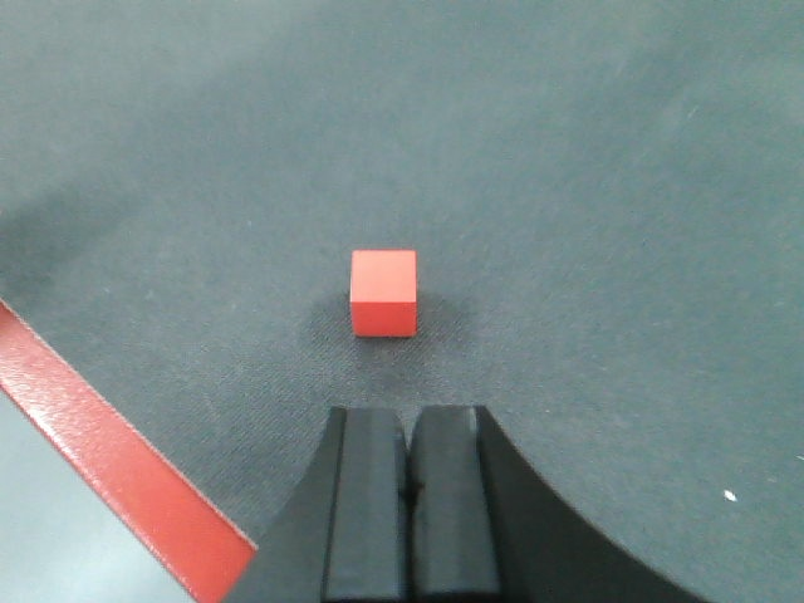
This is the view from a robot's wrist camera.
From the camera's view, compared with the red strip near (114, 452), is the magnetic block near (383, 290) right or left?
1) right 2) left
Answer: 1
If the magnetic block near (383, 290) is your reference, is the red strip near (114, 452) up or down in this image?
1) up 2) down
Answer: 2
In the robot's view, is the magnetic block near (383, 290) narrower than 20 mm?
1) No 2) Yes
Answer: 1
